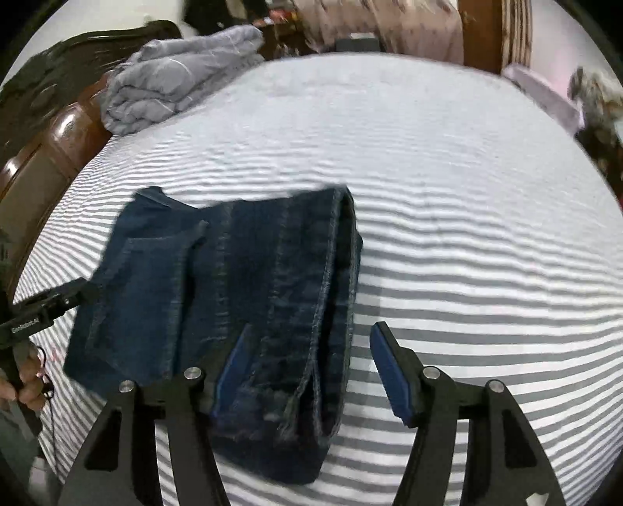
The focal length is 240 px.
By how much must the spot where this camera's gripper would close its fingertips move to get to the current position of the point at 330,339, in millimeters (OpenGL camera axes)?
(12, -12, -19)

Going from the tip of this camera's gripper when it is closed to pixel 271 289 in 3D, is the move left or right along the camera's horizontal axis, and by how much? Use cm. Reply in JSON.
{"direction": "left", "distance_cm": 2.7}

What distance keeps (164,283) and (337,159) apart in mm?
260

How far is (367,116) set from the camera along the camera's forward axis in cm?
36.9

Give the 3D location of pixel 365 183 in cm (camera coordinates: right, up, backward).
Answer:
(6.8, 9.6, -27.2)

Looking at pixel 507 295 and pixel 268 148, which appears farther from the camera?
pixel 268 148

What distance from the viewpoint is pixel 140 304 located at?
0.179 meters

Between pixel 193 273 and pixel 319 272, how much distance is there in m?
0.104

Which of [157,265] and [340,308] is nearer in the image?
[340,308]

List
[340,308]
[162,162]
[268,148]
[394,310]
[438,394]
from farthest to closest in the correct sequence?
[162,162] > [268,148] > [394,310] > [340,308] > [438,394]

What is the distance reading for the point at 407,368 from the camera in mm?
76

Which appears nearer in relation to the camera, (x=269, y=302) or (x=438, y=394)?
(x=438, y=394)

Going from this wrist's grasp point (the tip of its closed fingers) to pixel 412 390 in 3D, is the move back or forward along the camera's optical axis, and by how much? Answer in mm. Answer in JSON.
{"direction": "back", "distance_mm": 63}

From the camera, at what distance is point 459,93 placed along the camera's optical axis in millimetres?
431

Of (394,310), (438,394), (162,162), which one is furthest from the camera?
(162,162)

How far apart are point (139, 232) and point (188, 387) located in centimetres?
23.2

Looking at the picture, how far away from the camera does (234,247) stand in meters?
0.181

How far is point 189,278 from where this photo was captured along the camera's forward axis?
18.1 cm

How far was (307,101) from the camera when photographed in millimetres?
443

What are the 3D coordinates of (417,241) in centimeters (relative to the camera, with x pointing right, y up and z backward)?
(10.7, 2.2, -22.1)

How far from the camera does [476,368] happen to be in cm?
15.0

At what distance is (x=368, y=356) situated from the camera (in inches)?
6.90

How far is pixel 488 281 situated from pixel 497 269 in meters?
0.021

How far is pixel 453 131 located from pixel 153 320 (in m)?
0.500

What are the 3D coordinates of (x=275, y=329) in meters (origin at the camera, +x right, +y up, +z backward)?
(-0.023, -0.044, -0.156)

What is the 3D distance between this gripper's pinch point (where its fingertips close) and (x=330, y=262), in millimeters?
51

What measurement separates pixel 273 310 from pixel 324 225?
70mm
